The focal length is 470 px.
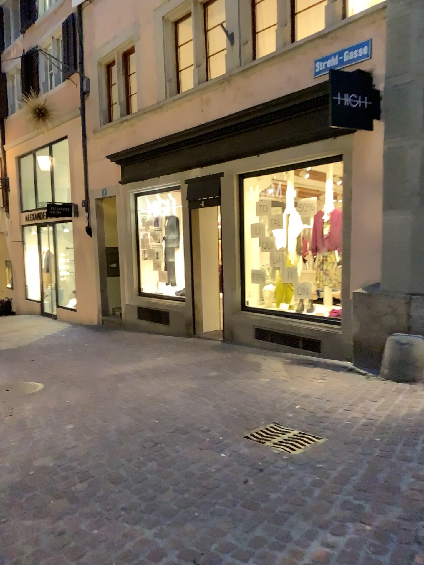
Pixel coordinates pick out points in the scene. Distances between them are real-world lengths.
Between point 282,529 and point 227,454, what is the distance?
927mm

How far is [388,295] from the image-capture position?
15.6 feet

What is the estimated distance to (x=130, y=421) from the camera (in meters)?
3.96

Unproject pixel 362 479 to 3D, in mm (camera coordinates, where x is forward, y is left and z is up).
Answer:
(2670, -860, -1154)

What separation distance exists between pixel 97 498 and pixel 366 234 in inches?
144

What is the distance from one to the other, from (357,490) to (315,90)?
3.95 metres

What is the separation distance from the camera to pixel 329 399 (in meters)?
4.11

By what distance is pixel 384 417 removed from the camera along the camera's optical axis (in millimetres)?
3637

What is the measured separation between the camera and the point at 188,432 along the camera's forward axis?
11.8 feet

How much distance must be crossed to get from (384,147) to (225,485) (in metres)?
3.64

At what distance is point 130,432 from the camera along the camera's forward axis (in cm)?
369

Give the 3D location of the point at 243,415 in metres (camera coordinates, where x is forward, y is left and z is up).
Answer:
(3.92, -0.27, -1.16)

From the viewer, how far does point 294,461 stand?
2971 mm

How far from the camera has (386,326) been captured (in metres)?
4.72

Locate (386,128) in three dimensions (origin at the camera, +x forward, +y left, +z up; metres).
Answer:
(4.71, -1.76, 1.49)

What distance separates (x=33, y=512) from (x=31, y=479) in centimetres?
44

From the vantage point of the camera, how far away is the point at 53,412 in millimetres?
4312
